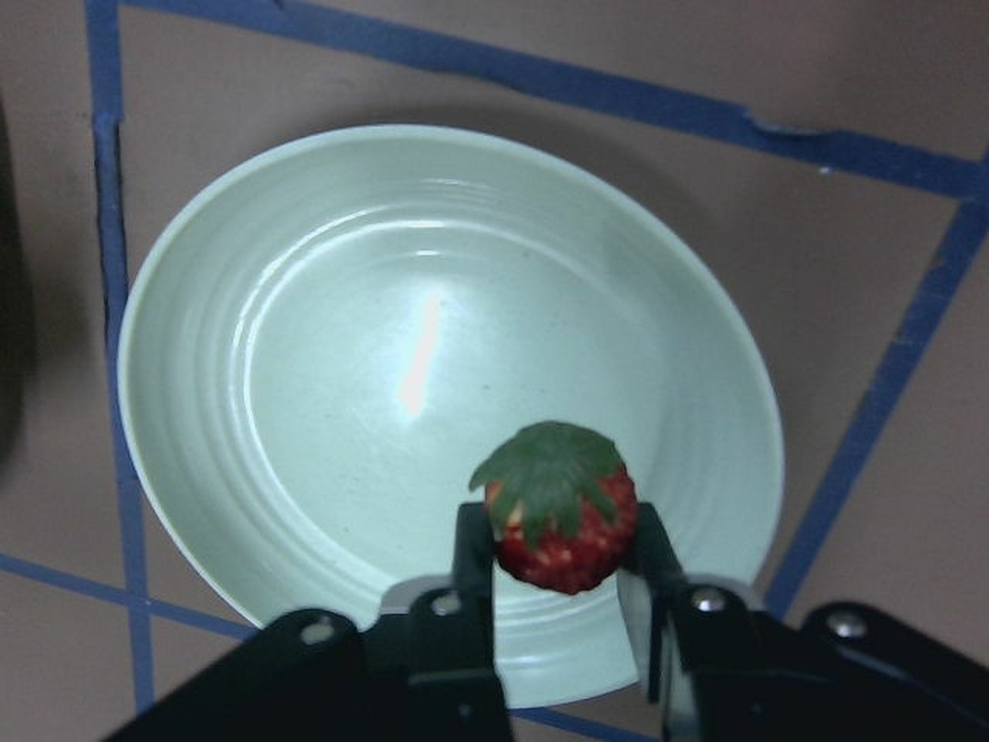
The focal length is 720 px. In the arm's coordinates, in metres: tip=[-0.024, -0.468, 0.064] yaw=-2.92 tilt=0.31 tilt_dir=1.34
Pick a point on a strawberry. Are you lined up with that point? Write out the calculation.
Strawberry: at (555, 507)
Spot straight below the gripper: (579, 397)
Gap right in the picture ≈ 0.001 m
Gap up in the picture ≈ 0.027 m, ignoring height (the point only appears below the landing spot because of the viewpoint)
Picture right, in the arm's axes = (cos(yaw), sin(yaw)) = (cos(-2.92), sin(-2.92)) = (-0.976, -0.220)
Picture up, in the arm's axes = (-sin(yaw), cos(yaw)) = (0.220, -0.976)
Move = gap right × picture right + gap up × picture up = 0.001 × (-0.976, -0.220) + 0.027 × (0.220, -0.976) = (0.005, -0.027) m
Target = tip + move = (-0.024, -0.468) + (0.005, -0.027) = (-0.019, -0.495) m
Length of the move = √(0.005² + (-0.027)²) = 0.027 m
Lined up (within 0.02 m)? 0.027 ≥ 0.02, so no
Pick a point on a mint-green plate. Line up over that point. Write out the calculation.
Mint-green plate: at (342, 387)
Spot straight below the gripper: (579, 397)
Gap right in the picture ≈ -0.075 m
Gap up in the picture ≈ -0.002 m
Picture right, in the arm's axes = (cos(yaw), sin(yaw)) = (cos(-2.92), sin(-2.92)) = (-0.976, -0.220)
Picture up, in the arm's axes = (-sin(yaw), cos(yaw)) = (0.220, -0.976)
Move = gap right × picture right + gap up × picture up = -0.075 × (-0.976, -0.220) + (-0.002) × (0.220, -0.976) = (0.073, 0.018) m
Target = tip + move = (-0.024, -0.468) + (0.073, 0.018) = (0.049, -0.450) m
Length of the move = √(0.073² + 0.018²) = 0.075 m
Lined up to begin with (within 0.02 m)? 0.075 ≥ 0.02, so no
